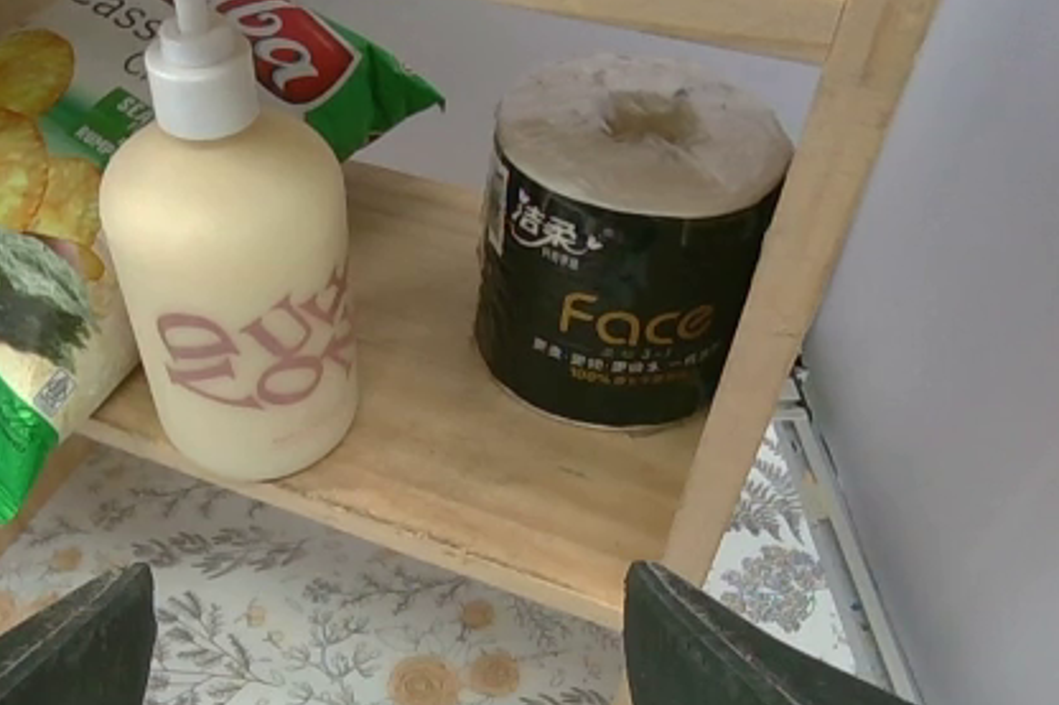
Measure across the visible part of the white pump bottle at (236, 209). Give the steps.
Physical size ≈ 7.4 cm
Endpoints: (103, 218), (344, 203)
Apparent size = √((344 - 103)² + (218 - 203)²) = 241 px
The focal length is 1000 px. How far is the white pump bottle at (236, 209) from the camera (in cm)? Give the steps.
Depth = focal length · physical size / apparent size = 1000 · 7.4 / 241 = 30.7 cm
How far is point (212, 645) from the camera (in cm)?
57.4
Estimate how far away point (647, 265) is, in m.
0.33
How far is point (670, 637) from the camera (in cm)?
12.3
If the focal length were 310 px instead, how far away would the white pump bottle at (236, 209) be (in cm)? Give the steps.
Depth = focal length · physical size / apparent size = 310 · 7.4 / 241 = 9.5 cm
